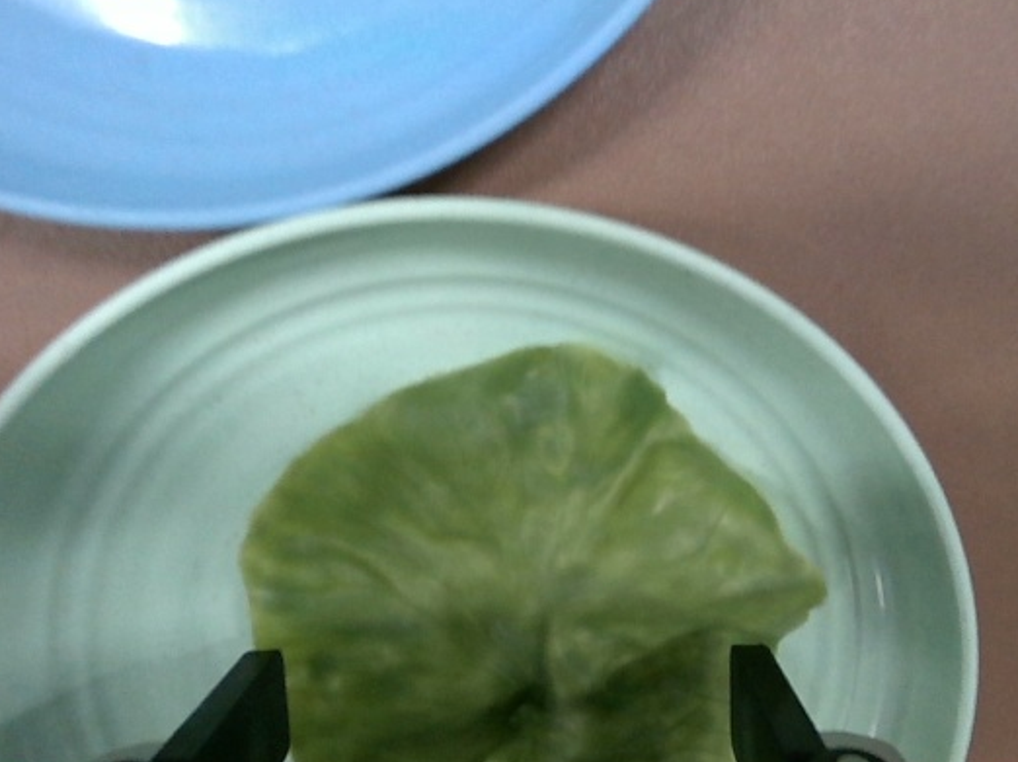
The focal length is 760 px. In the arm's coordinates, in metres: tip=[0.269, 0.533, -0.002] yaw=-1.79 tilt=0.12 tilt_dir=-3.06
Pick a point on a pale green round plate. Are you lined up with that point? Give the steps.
Pale green round plate: at (108, 478)
Going straight down, the gripper lands at: (510, 657)
Gap right in the image ≈ -0.073 m
Gap up in the image ≈ 0.048 m
Image right, in the arm's axes = (cos(yaw), sin(yaw)) = (cos(-1.79), sin(-1.79)) = (-0.217, -0.976)
Image up, in the arm's axes = (-sin(yaw), cos(yaw)) = (0.976, -0.217)
Move = gap right × image right + gap up × image up = -0.073 × (-0.217, -0.976) + 0.048 × (0.976, -0.217) = (0.063, 0.061) m
Goal = tip + move = (0.269, 0.533) + (0.063, 0.061) = (0.332, 0.594) m
Length of the move = √(0.063² + 0.061²) = 0.088 m
Lined up (within 0.02 m)? 0.088 ≥ 0.02, so no
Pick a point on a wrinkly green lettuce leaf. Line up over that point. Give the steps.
Wrinkly green lettuce leaf: at (517, 585)
Going straight down, the gripper lands at: (510, 657)
Gap right in the image ≈ 0.002 m
Gap up in the image ≈ 0.024 m
Image right, in the arm's axes = (cos(yaw), sin(yaw)) = (cos(-1.79), sin(-1.79)) = (-0.217, -0.976)
Image up, in the arm's axes = (-sin(yaw), cos(yaw)) = (0.976, -0.217)
Move = gap right × image right + gap up × image up = 0.002 × (-0.217, -0.976) + 0.024 × (0.976, -0.217) = (0.023, -0.007) m
Goal = tip + move = (0.269, 0.533) + (0.023, -0.007) = (0.292, 0.526) m
Length of the move = √(0.023² + (-0.007)²) = 0.024 m
Lined up to begin with (within 0.02 m)? 0.024 ≥ 0.02, so no
